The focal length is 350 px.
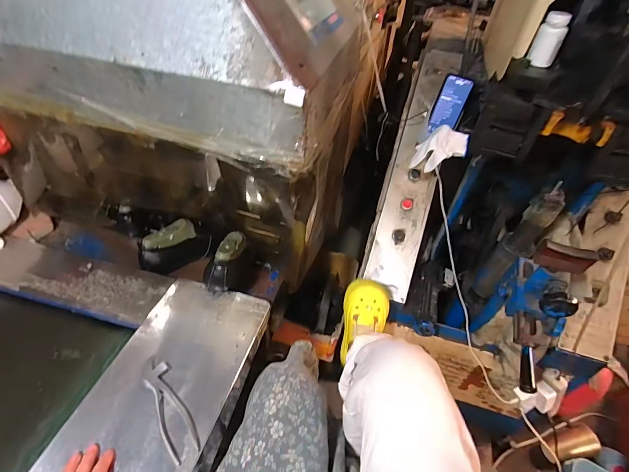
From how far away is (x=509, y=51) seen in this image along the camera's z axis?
0.754m

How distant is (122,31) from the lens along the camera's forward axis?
1.947 ft

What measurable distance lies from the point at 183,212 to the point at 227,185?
242 millimetres

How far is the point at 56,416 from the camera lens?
60.4 centimetres

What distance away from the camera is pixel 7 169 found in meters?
0.873

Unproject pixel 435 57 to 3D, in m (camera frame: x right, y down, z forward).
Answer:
(0.358, -0.530, 1.047)

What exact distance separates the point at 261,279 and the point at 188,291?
0.195 m

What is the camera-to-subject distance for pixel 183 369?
656 millimetres

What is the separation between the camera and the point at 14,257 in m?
0.905

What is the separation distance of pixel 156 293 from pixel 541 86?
894 millimetres

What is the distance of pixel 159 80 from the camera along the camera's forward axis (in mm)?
613

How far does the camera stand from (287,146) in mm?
646

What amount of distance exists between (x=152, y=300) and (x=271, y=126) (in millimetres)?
451

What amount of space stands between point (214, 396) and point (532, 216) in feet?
2.384

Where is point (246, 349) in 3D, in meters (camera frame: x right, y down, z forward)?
(-0.132, 0.220, 0.692)

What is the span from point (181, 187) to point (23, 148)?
37.0cm

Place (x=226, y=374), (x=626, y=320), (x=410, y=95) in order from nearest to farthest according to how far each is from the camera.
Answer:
1. (x=226, y=374)
2. (x=410, y=95)
3. (x=626, y=320)

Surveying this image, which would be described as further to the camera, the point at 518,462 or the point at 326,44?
the point at 518,462

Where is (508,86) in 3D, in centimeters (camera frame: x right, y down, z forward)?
(40.4, -31.0, 72.9)

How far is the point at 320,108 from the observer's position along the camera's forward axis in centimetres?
67.1

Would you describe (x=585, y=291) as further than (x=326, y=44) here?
Yes

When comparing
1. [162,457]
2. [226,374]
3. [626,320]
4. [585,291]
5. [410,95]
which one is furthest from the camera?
[626,320]

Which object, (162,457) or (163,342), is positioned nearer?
(162,457)
